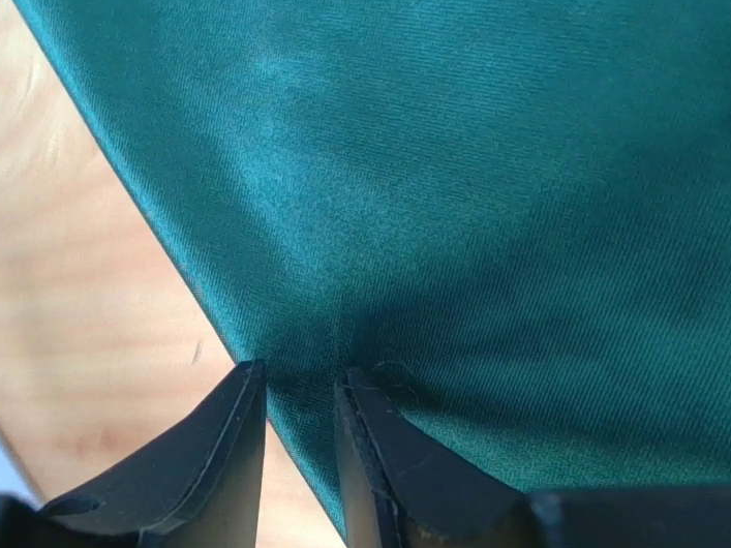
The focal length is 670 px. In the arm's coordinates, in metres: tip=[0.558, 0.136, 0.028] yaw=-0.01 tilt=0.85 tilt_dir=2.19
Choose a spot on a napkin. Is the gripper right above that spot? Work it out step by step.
Napkin: at (588, 163)
Going straight down, the gripper lands at: (311, 373)
Offset right in the picture ~ 0.056 m
Offset up in the picture ~ 0.048 m
Picture right, in the arm's axes = (cos(yaw), sin(yaw)) = (cos(-0.01), sin(-0.01)) = (1.000, -0.010)
Picture up, in the arm's axes = (-sin(yaw), cos(yaw)) = (0.010, 1.000)
Move = offset right * picture right + offset up * picture up = 0.056 * (1.000, -0.010) + 0.048 * (0.010, 1.000) = (0.056, 0.047) m
Target = tip + move = (0.558, 0.136) + (0.056, 0.047) = (0.614, 0.183) m
Distance to move = sqrt(0.056**2 + 0.047**2) = 0.073 m
Lined up (within 0.02 m)? 0.073 >= 0.02, so no
